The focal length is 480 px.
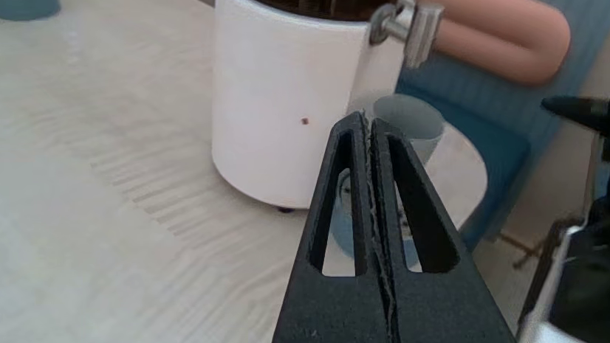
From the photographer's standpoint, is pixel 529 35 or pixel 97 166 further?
pixel 529 35

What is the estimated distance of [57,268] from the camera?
47.3cm

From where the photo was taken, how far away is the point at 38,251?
484 millimetres

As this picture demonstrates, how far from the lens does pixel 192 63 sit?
2.741 feet

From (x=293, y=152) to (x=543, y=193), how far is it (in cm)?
122.0

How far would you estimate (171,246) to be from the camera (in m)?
0.514

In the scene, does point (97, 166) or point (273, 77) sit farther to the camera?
point (97, 166)

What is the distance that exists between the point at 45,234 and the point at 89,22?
54.5 centimetres

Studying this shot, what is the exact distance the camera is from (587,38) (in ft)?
3.857

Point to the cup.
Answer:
(415, 126)

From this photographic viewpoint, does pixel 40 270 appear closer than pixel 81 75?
Yes

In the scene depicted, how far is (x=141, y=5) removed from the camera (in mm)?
999

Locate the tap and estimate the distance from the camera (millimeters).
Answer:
[416, 26], 423 millimeters

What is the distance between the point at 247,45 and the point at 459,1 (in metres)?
0.969

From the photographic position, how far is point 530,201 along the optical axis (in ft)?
4.933

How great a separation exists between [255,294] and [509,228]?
133.4 cm

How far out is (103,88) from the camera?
0.733m

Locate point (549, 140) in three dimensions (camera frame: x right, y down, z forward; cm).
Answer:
(71.4, -9.1, 136.6)

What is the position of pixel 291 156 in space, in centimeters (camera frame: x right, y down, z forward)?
(-1.4, -1.6, 51.4)
